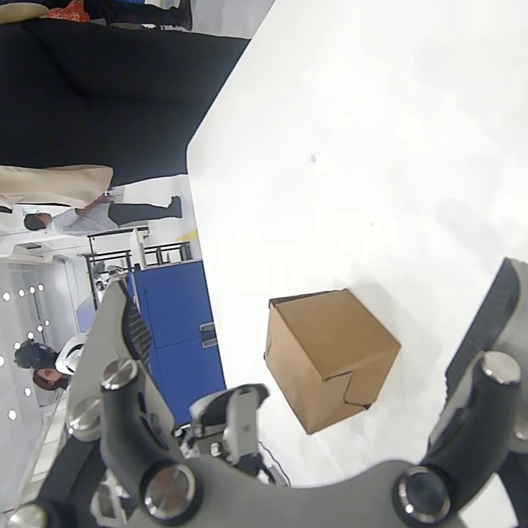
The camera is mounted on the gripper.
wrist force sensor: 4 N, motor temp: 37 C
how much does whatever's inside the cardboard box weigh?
can't tell from a photo

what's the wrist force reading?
The wrist force sensor reads 4 N.

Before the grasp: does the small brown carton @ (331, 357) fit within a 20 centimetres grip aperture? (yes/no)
Yes.

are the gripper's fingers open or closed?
spread open

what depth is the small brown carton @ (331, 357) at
26.2 centimetres.

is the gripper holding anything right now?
No, there's nothing between its fingers.

